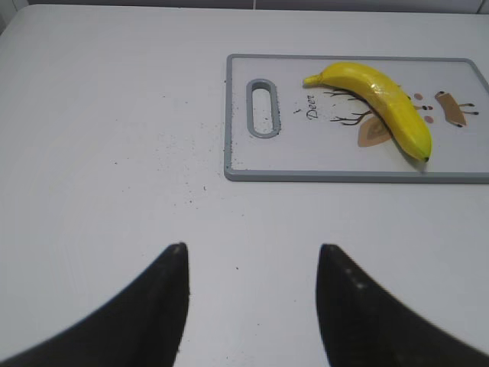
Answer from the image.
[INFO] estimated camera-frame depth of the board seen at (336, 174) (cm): 41.2
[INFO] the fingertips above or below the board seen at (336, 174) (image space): below
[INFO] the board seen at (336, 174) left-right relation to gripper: right
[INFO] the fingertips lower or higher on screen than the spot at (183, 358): higher
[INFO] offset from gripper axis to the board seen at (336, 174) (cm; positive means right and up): (9.5, -7.4)
